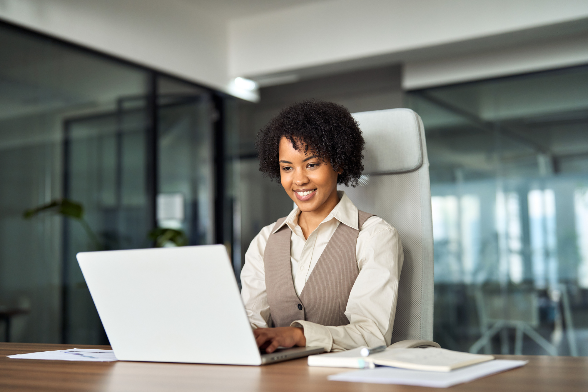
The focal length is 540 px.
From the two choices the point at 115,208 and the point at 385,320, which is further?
the point at 115,208

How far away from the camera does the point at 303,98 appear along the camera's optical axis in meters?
4.69

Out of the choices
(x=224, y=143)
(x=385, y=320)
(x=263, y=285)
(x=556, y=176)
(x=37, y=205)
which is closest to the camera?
(x=385, y=320)

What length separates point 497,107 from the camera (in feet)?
12.5

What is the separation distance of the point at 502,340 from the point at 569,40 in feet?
6.81

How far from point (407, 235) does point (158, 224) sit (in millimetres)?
2610

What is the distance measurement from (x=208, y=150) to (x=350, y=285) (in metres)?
3.21

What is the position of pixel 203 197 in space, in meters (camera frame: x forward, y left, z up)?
(4.37, 0.73, -0.01)

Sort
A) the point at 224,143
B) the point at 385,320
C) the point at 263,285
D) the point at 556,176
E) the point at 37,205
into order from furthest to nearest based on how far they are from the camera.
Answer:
the point at 224,143 > the point at 556,176 > the point at 37,205 > the point at 263,285 > the point at 385,320

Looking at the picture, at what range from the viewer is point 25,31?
2965mm

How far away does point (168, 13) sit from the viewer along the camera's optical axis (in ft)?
12.9

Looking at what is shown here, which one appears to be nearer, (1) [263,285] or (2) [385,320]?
(2) [385,320]

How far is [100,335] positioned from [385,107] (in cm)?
269

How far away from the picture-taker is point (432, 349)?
100 cm

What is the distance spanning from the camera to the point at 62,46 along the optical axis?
3.18 metres

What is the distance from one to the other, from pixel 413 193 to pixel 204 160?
3007 millimetres

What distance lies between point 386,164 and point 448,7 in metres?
2.36

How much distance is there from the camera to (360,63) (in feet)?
13.4

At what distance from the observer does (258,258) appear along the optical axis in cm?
162

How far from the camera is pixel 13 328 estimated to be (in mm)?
2846

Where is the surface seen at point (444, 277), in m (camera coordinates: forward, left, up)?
(3.96, -1.10, -0.59)

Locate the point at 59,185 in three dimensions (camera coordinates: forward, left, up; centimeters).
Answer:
(313, 135, 6)

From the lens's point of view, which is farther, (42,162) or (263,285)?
(42,162)
